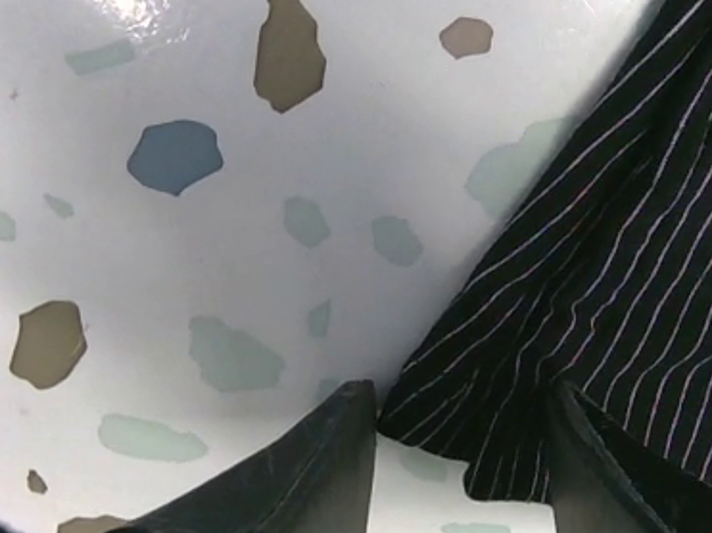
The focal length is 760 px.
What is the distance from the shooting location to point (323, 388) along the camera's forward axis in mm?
151

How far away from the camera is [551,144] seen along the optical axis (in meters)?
0.128

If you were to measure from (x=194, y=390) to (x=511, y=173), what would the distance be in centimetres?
7.4

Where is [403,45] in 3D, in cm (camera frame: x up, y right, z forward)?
(3.5, 0.8, 12.3)

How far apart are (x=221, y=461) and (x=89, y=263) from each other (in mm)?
49

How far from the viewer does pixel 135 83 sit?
0.127 m

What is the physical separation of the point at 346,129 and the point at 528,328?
0.164 ft

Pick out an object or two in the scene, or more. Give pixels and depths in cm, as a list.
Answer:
- bench [123,66]: 12.6 cm

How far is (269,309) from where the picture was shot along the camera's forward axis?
144 millimetres

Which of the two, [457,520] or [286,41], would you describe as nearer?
[286,41]

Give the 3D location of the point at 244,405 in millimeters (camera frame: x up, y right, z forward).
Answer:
(-28, -22, 154)

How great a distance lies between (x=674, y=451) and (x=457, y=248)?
0.064 meters

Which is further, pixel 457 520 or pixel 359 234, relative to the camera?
pixel 457 520

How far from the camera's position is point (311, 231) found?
13.7cm

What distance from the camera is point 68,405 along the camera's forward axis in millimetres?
154

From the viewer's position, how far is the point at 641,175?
0.127 meters

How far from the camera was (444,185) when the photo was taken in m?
0.132
